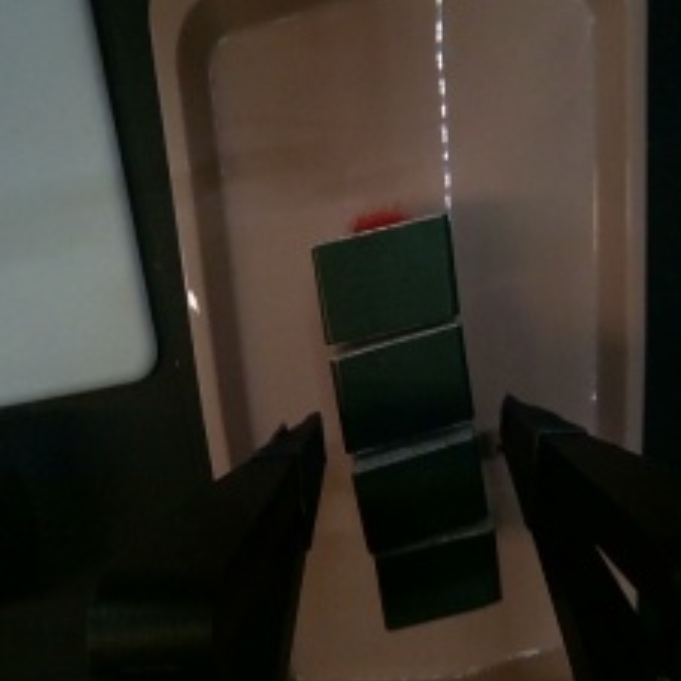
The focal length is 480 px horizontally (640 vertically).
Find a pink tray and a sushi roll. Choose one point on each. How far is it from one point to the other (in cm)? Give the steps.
Pink tray: at (549, 171), depth ≈ 17.0 cm
Sushi roll: at (404, 398), depth ≈ 14.5 cm
Offset in the image plane ≈ 8.0 cm
Depth offset = 17.0 - 14.5 = 2.5 cm
Total distance = √(offset in the image plane² + depth offset²) = √(8.0² + 2.5²) = 8.4 cm
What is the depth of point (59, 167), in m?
0.157
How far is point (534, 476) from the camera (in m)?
0.122
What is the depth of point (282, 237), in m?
0.167
